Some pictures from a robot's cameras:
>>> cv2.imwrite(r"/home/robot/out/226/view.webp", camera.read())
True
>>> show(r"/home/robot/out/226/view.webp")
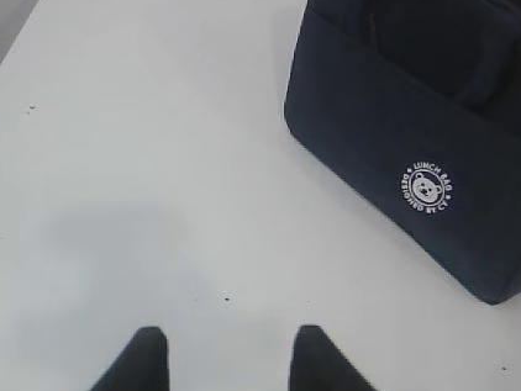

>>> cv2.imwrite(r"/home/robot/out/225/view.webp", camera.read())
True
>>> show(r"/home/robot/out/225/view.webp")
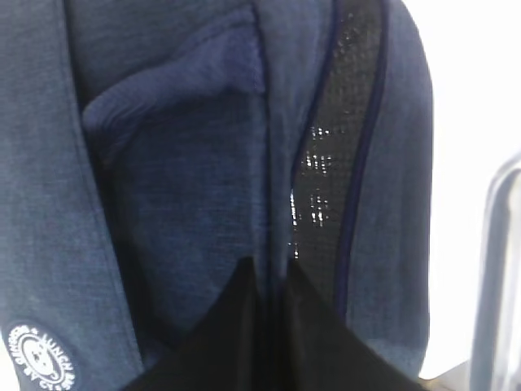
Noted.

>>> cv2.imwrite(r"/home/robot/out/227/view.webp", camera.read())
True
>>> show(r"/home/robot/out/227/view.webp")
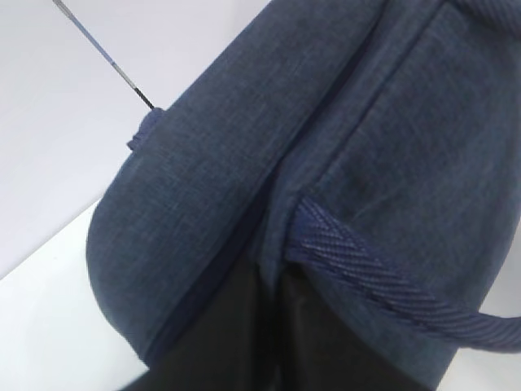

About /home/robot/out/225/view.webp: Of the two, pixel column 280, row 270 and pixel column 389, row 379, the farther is pixel column 280, row 270.
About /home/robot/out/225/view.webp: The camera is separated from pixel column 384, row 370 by 6.6 centimetres.
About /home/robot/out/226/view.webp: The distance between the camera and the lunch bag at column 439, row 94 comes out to 34.2 centimetres.
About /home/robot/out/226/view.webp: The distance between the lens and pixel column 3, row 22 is 63.9 centimetres.
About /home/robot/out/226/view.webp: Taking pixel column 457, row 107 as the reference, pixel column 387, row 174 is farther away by 5.8 centimetres.
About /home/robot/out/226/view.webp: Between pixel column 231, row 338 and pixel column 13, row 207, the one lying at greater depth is pixel column 13, row 207.
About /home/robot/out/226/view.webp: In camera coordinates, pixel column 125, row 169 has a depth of 44.3 centimetres.
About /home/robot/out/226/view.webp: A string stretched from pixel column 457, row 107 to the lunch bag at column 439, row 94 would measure 1.2 centimetres.
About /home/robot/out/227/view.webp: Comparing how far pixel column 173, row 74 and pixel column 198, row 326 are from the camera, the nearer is pixel column 198, row 326.
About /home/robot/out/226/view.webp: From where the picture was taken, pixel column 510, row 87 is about 30.9 centimetres away.
